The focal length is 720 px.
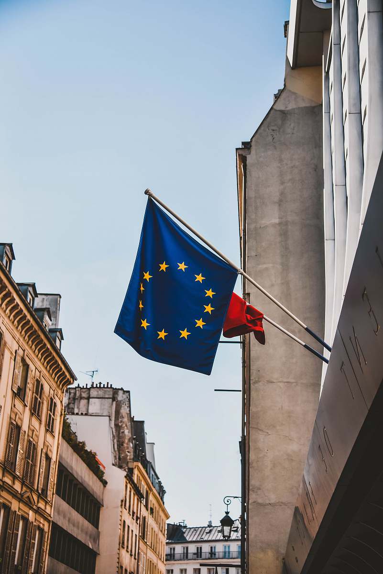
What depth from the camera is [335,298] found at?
38.7ft

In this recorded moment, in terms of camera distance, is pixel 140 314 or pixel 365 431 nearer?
pixel 365 431

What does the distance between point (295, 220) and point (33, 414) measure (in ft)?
68.0

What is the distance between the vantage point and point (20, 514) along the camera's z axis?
110 feet

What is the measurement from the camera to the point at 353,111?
11.3 metres

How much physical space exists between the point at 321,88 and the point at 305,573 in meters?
13.7

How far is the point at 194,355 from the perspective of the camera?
33.4 ft

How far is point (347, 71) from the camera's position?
456 inches

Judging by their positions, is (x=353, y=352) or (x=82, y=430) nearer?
(x=353, y=352)

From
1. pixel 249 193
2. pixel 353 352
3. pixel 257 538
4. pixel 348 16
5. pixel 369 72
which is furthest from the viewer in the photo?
pixel 249 193

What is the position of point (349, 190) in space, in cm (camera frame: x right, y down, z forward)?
(249, -153, 1131)

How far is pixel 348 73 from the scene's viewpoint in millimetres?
11516

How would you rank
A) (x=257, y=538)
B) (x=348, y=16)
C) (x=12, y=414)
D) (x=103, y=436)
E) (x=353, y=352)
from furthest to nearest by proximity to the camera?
(x=103, y=436), (x=12, y=414), (x=257, y=538), (x=348, y=16), (x=353, y=352)

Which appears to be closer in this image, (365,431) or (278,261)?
(365,431)

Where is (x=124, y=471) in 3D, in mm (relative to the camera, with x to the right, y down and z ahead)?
(-5265, 14536, 56469)

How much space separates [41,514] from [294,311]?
22972mm

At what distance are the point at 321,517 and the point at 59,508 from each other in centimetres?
3417

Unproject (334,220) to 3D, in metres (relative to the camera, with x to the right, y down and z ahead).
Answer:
(2.66, -1.24, 13.30)

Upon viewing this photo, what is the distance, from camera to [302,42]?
1953 centimetres

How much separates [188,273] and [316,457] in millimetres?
3281

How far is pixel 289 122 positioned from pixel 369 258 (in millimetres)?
17011

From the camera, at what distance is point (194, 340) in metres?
10.3

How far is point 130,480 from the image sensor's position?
58.9 meters
